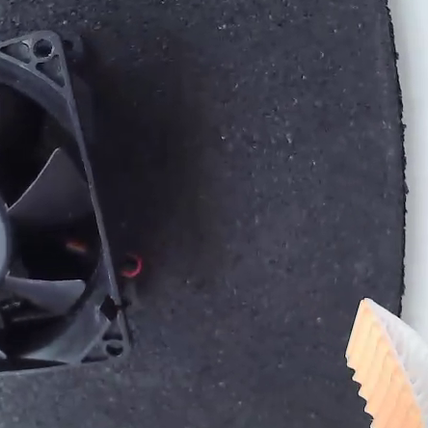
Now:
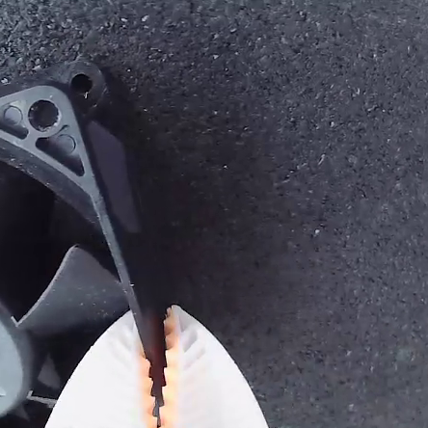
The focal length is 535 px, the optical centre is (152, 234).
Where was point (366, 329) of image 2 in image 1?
[331, 242]
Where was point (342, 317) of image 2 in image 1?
[311, 230]
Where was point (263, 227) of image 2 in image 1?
[249, 148]
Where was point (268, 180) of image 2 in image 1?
[254, 113]
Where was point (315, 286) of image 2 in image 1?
[289, 200]
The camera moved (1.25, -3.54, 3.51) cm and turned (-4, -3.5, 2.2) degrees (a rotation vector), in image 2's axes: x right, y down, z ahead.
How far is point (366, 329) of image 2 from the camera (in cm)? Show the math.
Same point in image 1: (331, 242)
Lens distortion: too large to triangulate
Depth by eye ≈ 12.5 cm
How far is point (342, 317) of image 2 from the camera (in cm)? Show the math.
Same point in image 1: (311, 230)
Lens distortion: too large to triangulate
Depth by eye ≈ 12.4 cm
